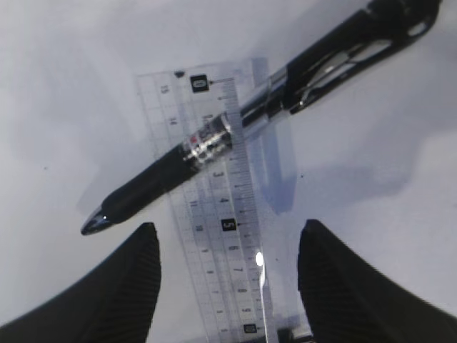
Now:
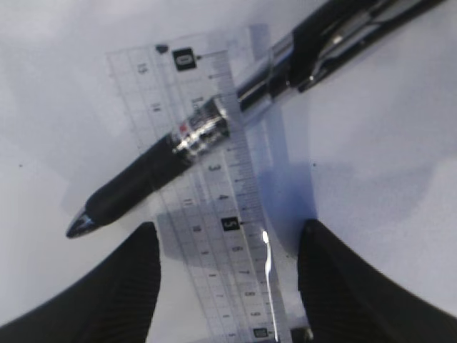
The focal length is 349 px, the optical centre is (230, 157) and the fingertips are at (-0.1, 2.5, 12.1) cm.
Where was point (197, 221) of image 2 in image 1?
[200, 221]
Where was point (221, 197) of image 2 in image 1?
[222, 200]
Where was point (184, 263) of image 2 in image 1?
[185, 260]
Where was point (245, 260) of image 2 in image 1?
[239, 258]
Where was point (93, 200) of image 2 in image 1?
[108, 200]
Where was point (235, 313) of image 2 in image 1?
[228, 308]
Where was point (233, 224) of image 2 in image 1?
[231, 224]
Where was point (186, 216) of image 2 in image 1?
[191, 216]
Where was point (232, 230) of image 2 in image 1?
[229, 230]
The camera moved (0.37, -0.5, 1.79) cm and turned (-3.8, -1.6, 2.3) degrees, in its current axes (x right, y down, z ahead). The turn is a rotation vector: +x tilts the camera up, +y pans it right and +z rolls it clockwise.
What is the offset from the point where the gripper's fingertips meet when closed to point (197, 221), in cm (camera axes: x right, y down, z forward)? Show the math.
Match in image 1: (200, 221)
Lens distortion: small
Without the rotation = (200, 221) rotated by (3.8, 1.6, -2.3) degrees = (212, 198)
Parallax in y = 198 − 221 = -23 px
Pixels from centre = 198 − 157 = 41 px
Depth = (focal length × move down − pixels from centre × move ahead) ÷ parallax = (349 × (-0.5) − 41 × 1.79) ÷ (-23) = (-174.5 − 73.39) ÷ (-23) = -247.89 ÷ (-23) = 10.8 cm
Right of the camera = (x − centre x) × depth ÷ focal length = (197 − 230) × 10.8 ÷ 349 = -1.0 cm
Down from the camera = (y − centre y) × depth ÷ focal length = (221 − 157) × 10.8 ÷ 349 = 2.0 cm
Offset = (right, down, depth) − fingertips = (-1.0, 2.0, 10.8) − (-0.1, 2.5, 12.1) = (-0.9, -0.5, -1.3) cm
Between the fingers? maybe
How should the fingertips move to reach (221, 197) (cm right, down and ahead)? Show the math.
Match in image 1: (222, 200)
Lens distortion: small
Without the rotation = (222, 200) rotated by (3.8, 1.6, -2.3) degrees = (233, 177)
Parallax in y = 177 − 197 = -20 px
Pixels from centre = 177 − 157 = 20 px
Depth = (focal length × move down − pixels from centre × move ahead) ÷ parallax = (349 × (-0.5) − 20 × 1.79) ÷ (-20) = (-174.5 − 35.8) ÷ (-20) = -210.3 ÷ (-20) = 10.5 cm
Right of the camera = (x − centre x) × depth ÷ focal length = (221 − 230) × 10.5 ÷ 349 = -0.3 cm
Down from the camera = (y − centre y) × depth ÷ focal length = (197 − 157) × 10.5 ÷ 349 = 1.2 cm
Offset = (right, down, depth) − fingertips = (-0.3, 1.2, 10.5) − (-0.1, 2.5, 12.1) = (-0.2, -1.3, -1.6) cm
Between the fingers? no
